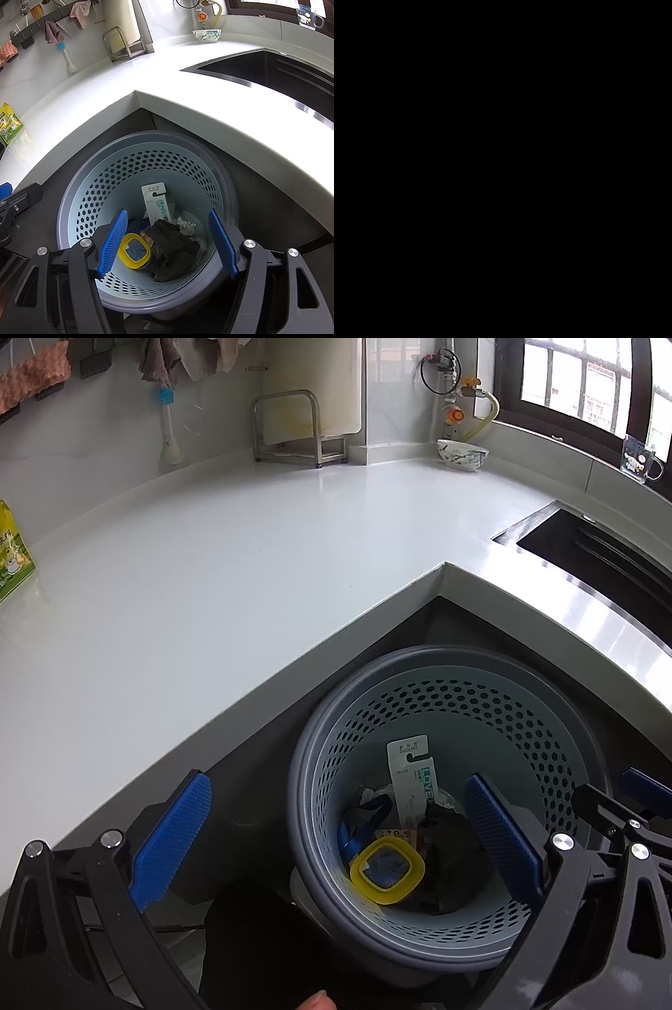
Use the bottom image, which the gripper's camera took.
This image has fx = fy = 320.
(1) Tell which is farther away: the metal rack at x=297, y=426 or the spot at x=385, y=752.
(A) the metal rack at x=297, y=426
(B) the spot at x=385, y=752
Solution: (A) the metal rack at x=297, y=426
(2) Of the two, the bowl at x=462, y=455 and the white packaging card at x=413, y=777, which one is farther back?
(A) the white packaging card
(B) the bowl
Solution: (B) the bowl
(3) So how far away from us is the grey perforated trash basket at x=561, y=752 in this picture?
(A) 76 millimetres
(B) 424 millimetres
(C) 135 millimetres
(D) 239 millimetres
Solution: (D) 239 millimetres
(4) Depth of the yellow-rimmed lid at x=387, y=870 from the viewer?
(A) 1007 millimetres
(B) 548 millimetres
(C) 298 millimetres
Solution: (C) 298 millimetres
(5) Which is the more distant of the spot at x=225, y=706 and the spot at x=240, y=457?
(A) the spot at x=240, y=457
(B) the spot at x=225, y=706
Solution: (A) the spot at x=240, y=457
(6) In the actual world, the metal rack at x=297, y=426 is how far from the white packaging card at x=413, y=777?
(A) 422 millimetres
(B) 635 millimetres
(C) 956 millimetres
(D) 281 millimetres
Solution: (B) 635 millimetres
